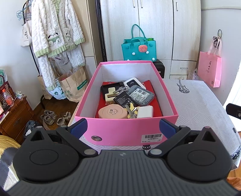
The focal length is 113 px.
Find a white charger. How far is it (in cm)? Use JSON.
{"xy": [145, 111], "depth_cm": 29.2}
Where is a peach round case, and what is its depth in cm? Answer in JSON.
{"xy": [110, 112], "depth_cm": 30.5}
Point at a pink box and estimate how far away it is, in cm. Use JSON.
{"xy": [126, 131], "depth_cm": 21.7}
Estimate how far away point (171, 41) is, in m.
0.993
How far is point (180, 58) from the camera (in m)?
1.095
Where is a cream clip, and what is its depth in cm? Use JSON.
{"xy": [110, 94], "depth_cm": 38.1}
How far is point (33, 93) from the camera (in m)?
1.189
